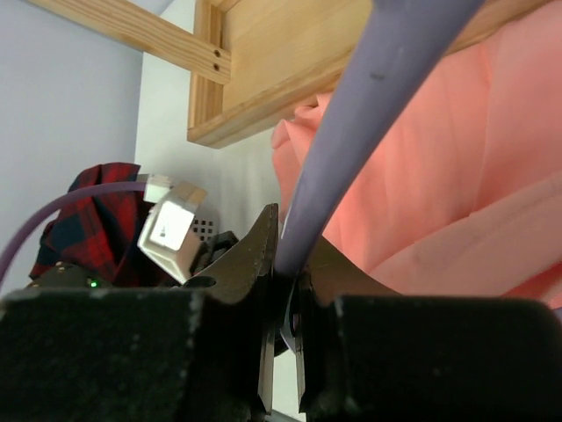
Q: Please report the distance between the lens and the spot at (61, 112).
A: Roughly 72.9 centimeters
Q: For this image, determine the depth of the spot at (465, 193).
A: Roughly 25.6 centimeters
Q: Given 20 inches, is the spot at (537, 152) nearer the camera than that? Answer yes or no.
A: Yes
